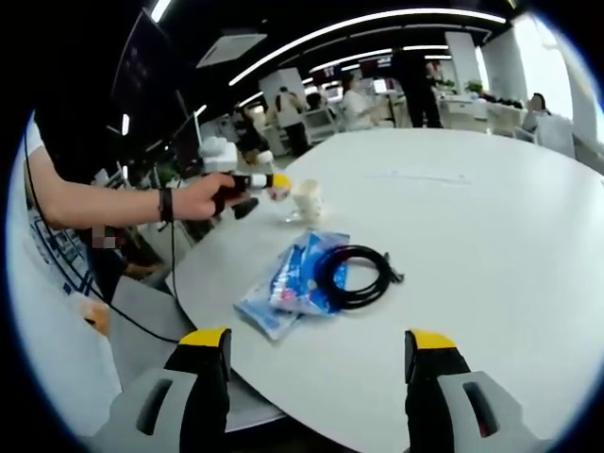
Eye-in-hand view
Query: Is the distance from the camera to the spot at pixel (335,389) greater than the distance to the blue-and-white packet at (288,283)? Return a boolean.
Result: false
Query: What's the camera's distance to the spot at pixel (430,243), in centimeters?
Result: From where the picture was taken, the spot at pixel (430,243) is about 29.9 centimeters away.
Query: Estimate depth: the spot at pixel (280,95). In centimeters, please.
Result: Measured from the camera, the spot at pixel (280,95) is 267.1 centimeters away.
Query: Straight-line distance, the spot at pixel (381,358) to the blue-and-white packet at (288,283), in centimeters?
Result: Going straight from the spot at pixel (381,358) to the blue-and-white packet at (288,283) covers 17.9 centimeters.
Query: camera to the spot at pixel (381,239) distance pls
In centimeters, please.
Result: In camera coordinates, the spot at pixel (381,239) has a depth of 34.7 centimeters.
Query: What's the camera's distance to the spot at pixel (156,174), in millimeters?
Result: Looking through the camera, the spot at pixel (156,174) is about 1023 millimeters away.
